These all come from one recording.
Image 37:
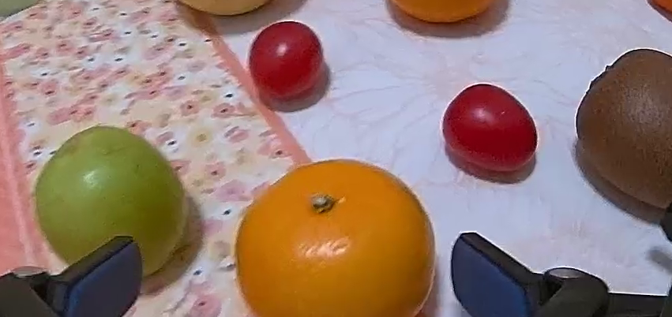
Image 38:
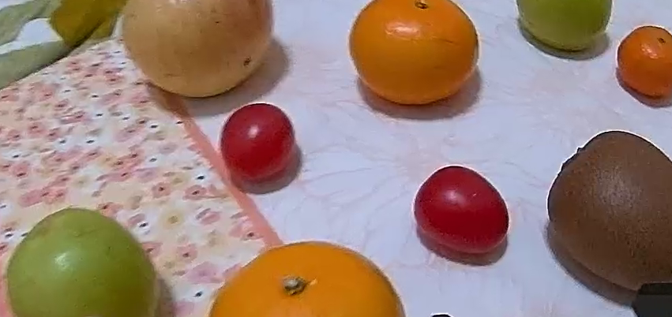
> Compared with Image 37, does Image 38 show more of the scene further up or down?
Up
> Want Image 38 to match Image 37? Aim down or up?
Down
